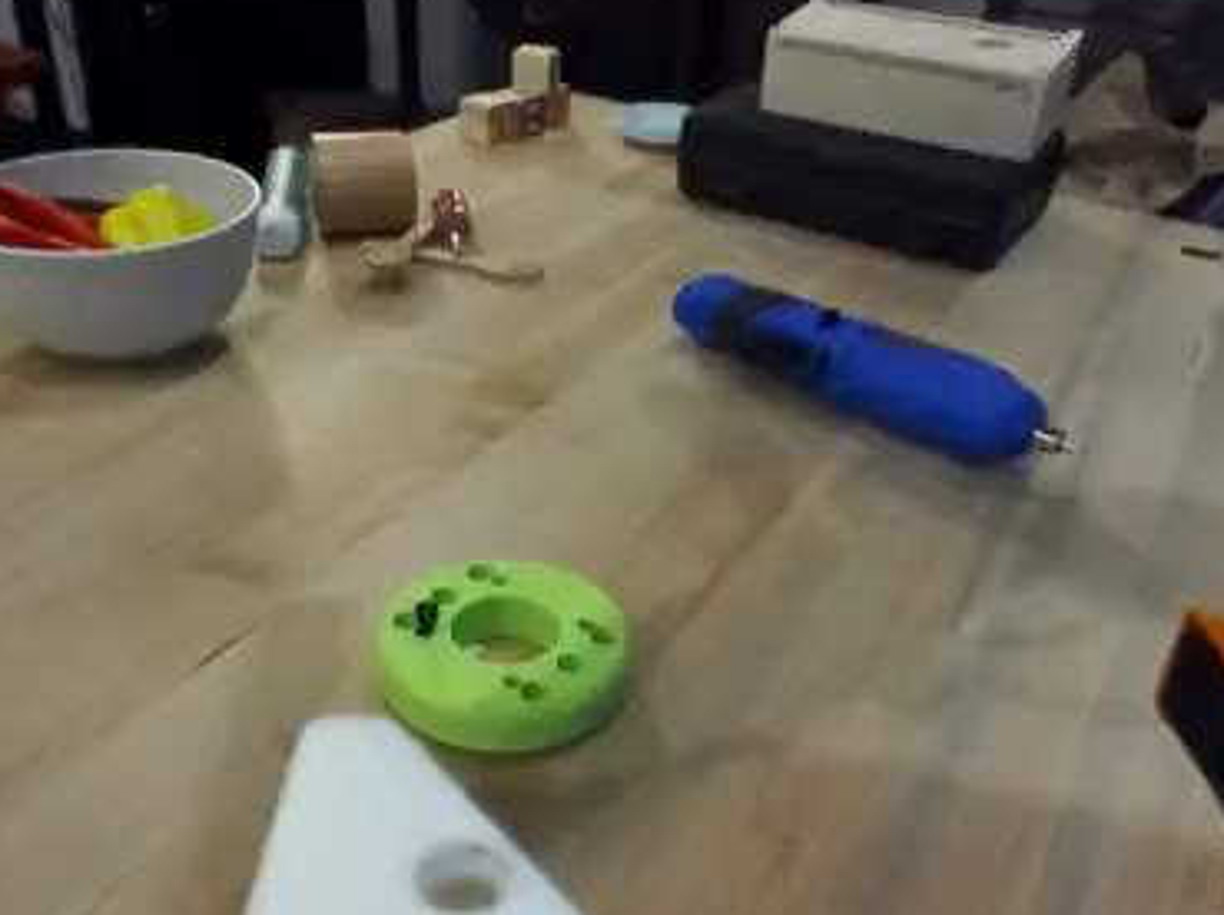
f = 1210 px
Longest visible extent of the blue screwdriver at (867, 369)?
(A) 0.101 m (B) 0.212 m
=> B
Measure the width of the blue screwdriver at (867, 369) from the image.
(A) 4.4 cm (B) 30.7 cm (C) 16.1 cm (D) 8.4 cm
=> A
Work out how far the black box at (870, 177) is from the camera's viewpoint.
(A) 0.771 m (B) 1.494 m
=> A
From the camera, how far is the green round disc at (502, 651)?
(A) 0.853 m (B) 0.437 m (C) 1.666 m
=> B
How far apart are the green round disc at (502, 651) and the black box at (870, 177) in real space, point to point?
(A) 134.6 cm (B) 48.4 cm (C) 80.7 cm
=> B
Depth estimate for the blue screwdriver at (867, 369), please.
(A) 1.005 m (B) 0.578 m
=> B
